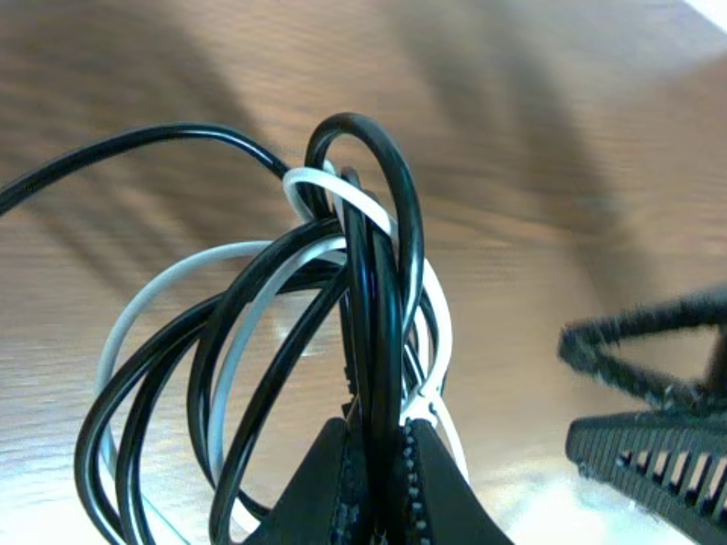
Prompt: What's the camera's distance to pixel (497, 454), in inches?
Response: 14.0 inches

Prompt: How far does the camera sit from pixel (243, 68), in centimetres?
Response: 26.9 centimetres

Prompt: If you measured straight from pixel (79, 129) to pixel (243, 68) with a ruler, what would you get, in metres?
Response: 0.090 metres

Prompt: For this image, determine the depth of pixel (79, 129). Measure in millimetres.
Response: 221 millimetres

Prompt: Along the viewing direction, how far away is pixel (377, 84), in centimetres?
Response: 32.3 centimetres

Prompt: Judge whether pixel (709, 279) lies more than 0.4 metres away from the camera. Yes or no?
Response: Yes

